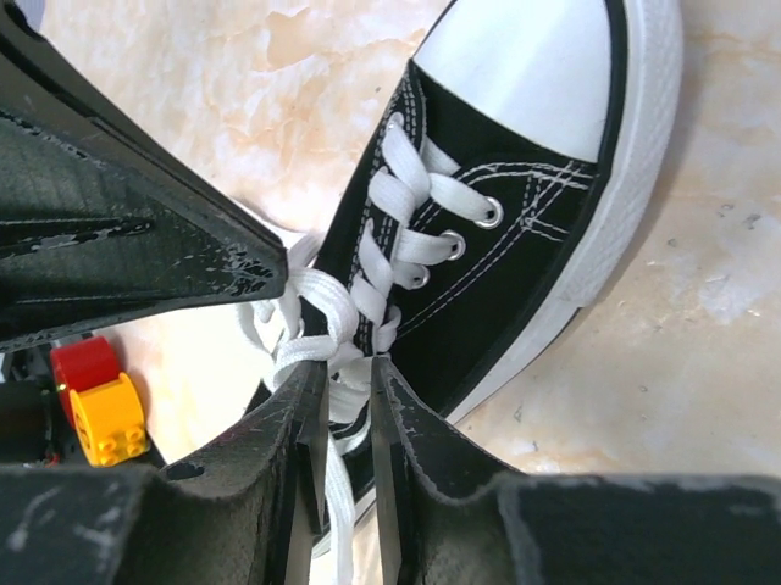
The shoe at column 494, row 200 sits 6.4cm from the gripper's fingertips.
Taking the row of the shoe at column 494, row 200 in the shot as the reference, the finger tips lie below it.
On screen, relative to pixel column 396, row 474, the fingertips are higher.
